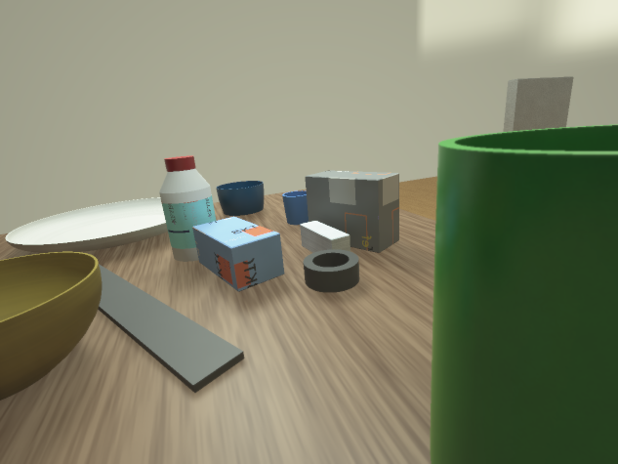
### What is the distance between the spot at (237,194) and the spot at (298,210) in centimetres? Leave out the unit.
12.4

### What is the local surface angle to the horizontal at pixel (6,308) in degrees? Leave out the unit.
56

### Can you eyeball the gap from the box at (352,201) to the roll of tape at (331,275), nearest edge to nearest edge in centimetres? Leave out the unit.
4.9

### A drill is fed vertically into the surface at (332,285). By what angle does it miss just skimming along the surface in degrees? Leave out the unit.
0

